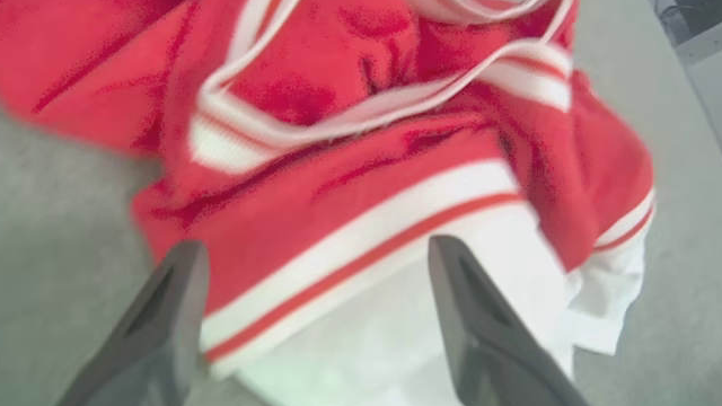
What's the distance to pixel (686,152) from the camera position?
464 mm
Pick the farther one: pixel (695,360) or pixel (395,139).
pixel (695,360)
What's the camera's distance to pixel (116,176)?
148 mm
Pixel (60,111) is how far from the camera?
140 mm
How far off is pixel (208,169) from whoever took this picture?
141 mm
